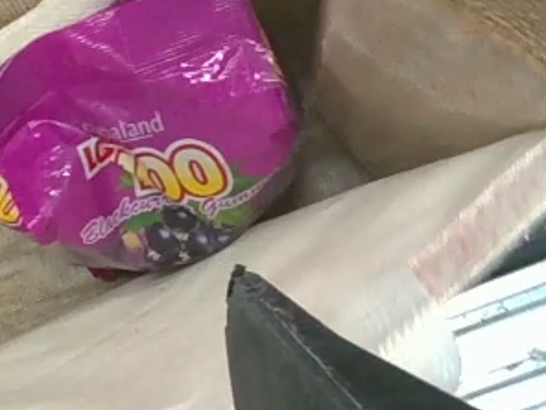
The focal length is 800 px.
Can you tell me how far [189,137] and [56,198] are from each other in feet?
0.195

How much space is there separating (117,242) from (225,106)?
81 mm

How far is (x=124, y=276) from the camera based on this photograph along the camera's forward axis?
0.375 meters

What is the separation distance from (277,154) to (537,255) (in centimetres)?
19.4

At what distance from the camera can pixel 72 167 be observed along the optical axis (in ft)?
0.957

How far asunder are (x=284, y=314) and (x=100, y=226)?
19.8 centimetres

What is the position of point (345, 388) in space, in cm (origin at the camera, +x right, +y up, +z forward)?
(0.8, -2.1, 9.4)

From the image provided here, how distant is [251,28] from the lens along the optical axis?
257 millimetres

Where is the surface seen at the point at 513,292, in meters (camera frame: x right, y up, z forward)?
(0.112, -0.042, 0.420)

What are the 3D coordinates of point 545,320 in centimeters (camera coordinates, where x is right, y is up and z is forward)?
(12.5, -5.5, 41.9)

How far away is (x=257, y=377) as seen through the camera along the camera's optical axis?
12.3 cm

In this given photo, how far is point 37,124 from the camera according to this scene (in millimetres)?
282

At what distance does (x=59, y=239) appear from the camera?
304 millimetres

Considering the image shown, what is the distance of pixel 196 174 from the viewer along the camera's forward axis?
289mm

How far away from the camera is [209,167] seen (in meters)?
0.285

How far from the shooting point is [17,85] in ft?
0.885
